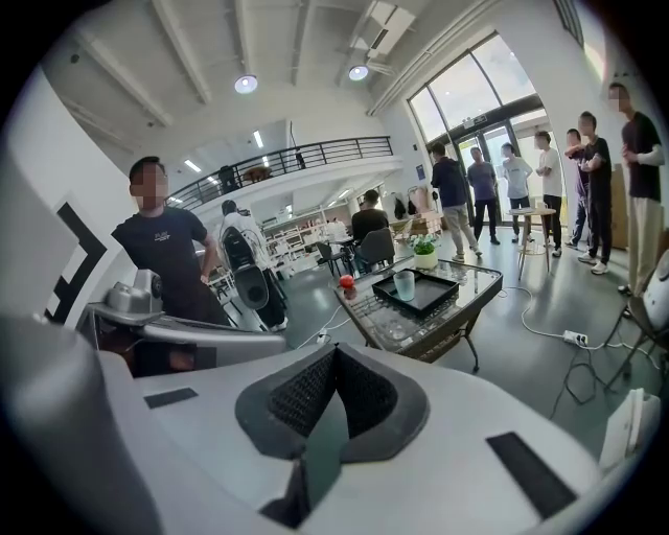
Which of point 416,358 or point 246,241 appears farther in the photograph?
point 246,241

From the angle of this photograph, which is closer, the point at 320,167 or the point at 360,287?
the point at 360,287

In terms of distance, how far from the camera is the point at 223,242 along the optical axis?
5.176ft

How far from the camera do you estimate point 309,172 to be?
13.051ft

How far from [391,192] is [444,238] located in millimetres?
3120

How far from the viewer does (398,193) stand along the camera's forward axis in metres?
5.192

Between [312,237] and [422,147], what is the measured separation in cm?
429.6

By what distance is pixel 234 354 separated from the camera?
7.1cm

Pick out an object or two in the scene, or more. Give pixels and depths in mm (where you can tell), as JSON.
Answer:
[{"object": "tray", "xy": [433, 295]}, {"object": "cup", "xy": [405, 284], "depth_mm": 552}]

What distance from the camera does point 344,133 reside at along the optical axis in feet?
14.074

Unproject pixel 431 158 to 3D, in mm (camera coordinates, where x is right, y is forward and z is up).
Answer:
(2835, 3751, 3219)

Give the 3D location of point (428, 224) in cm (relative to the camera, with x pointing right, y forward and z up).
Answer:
(225.0, 348.4, 102.9)

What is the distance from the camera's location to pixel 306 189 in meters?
4.318

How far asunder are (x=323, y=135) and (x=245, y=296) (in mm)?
5180

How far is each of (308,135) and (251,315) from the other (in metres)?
5.228

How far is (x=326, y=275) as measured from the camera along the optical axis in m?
3.434

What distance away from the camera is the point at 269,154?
145.37 inches

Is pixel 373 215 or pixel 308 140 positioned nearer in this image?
pixel 373 215
